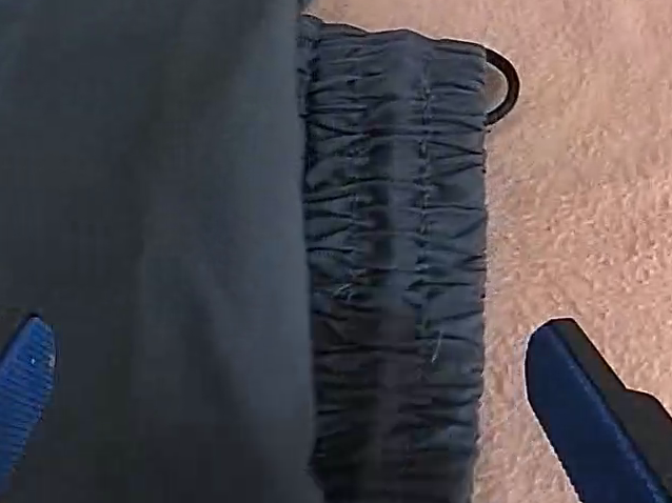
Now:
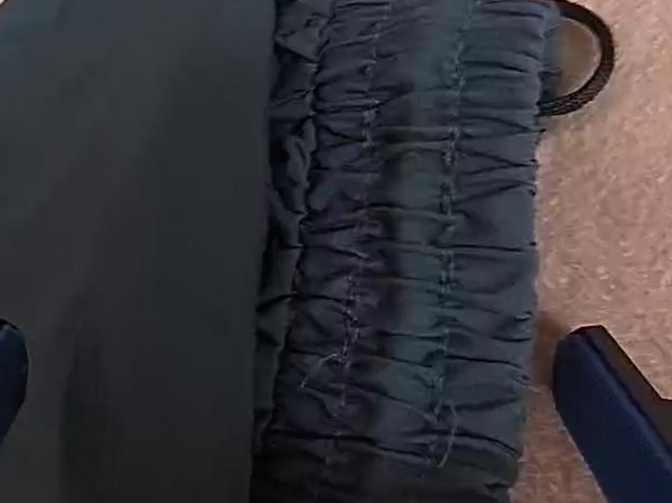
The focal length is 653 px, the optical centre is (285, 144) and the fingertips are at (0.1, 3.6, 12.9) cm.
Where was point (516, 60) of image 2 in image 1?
[470, 83]
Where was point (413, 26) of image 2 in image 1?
[389, 55]
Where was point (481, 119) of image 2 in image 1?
[448, 121]
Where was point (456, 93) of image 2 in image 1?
[428, 103]
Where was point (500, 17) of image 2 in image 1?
[452, 54]
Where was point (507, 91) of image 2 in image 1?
[465, 103]
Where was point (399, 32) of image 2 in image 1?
[378, 58]
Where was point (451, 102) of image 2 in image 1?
[424, 109]
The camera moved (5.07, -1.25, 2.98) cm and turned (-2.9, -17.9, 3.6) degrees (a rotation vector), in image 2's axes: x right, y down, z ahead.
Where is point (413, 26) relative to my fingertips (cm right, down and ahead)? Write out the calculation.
Same point in image 1: (389, 55)
Lens distortion: small
With the camera's turn undone = (389, 55) rotated by (2.9, 17.9, -3.6) degrees = (611, -5)
Disparity in x = 611 - 413 = 198 px
Pixels from centre = 611 - 285 = 326 px
Depth = (focal length * move right - pixels from centre * move ahead) / disparity = (653 * 5.07 - 326 * 2.98) / 198 = (3310.71 - 971.48) / 198 = 2339.23 / 198 = 11.8 cm
Right of the camera = (x - centre x) * depth / focal length = (413 - 285) * 11.8 / 653 = 2.3 cm
Down from the camera = (y - centre y) * depth / focal length = (26 - 144) * 11.8 / 653 = -2.1 cm
Offset = (right, down, depth) - fingertips = (2.3, -2.1, 11.8) - (0.1, 3.6, 12.9) = (2.2, -5.7, -1.1) cm
If I closed now, would that point be between the fingertips? no
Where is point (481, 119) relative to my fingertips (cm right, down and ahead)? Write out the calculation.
Same point in image 1: (448, 121)
Lens distortion: small
With the camera's turn undone = (448, 121) rotated by (2.9, 17.9, -3.6) degrees = (689, 63)
Disparity in x = 689 - 481 = 208 px
Pixels from centre = 689 - 285 = 404 px
Depth = (focal length * move right - pixels from centre * move ahead) / disparity = (653 * 5.07 - 404 * 2.98) / 208 = (3310.71 - 1203.92) / 208 = 2106.79 / 208 = 10.1 cm
Right of the camera = (x - centre x) * depth / focal length = (481 - 285) * 10.1 / 653 = 3.0 cm
Down from the camera = (y - centre y) * depth / focal length = (119 - 144) * 10.1 / 653 = -0.4 cm
Offset = (right, down, depth) - fingertips = (3.0, -0.4, 10.1) - (0.1, 3.6, 12.9) = (2.9, -4.0, -2.8) cm
If I closed now, would that point be between the fingertips? no
